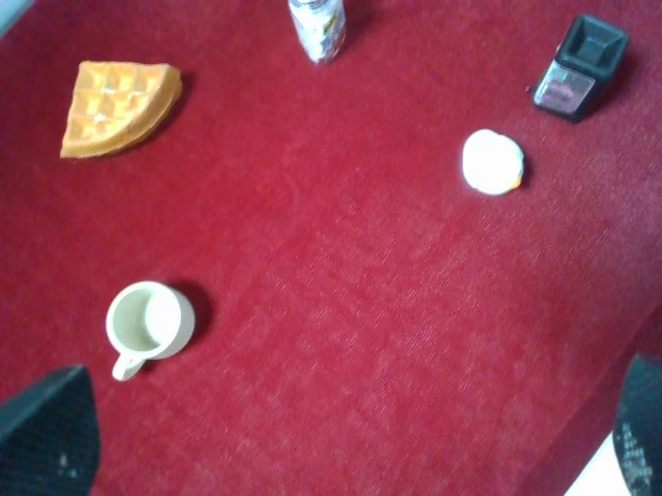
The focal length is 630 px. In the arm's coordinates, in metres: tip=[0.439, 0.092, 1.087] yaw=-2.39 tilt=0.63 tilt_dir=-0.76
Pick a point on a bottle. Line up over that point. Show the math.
Bottle: pixel (318, 20)
Spot straight below the gripper: (363, 398)
Offset right in the picture ≈ -0.028 m
Offset up in the picture ≈ 0.271 m
Picture right, in the arm's axes = (cos(yaw), sin(yaw)) = (cos(-2.39), sin(-2.39)) = (-0.731, -0.683)
Picture up, in the arm's axes = (-sin(yaw), cos(yaw)) = (0.683, -0.731)
Move = offset right · picture right + offset up · picture up = -0.028 · (-0.731, -0.683) + 0.271 · (0.683, -0.731) = (0.206, -0.179) m
Goal = tip + move = (0.439, 0.092) + (0.206, -0.179) = (0.645, -0.087) m
Distance to move = √(0.206² + (-0.179)²) = 0.273 m
Lined up before moving (within 0.02 m)? 0.273 ≥ 0.02, so no
